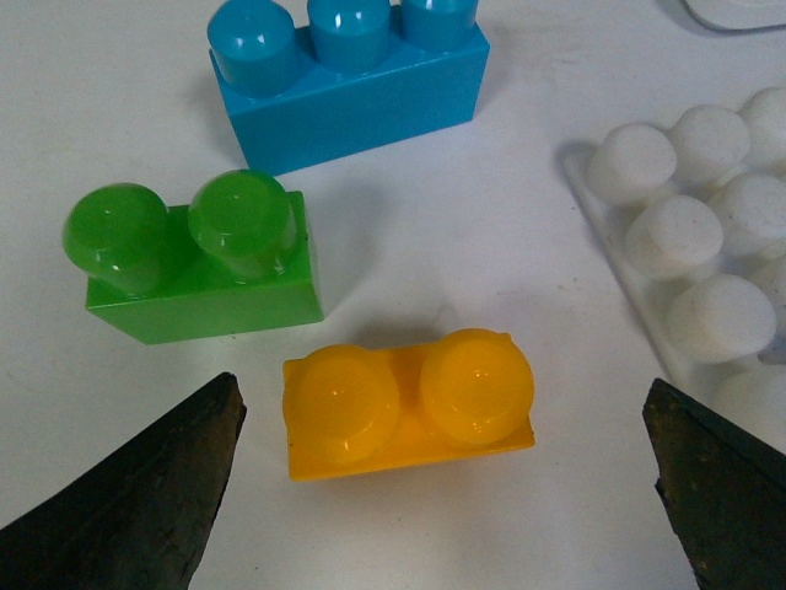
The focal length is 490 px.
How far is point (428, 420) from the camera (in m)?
0.117
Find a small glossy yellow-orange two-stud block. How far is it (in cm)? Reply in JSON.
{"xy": [451, 398], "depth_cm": 11.0}
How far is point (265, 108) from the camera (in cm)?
16.3
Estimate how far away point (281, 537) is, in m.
0.149
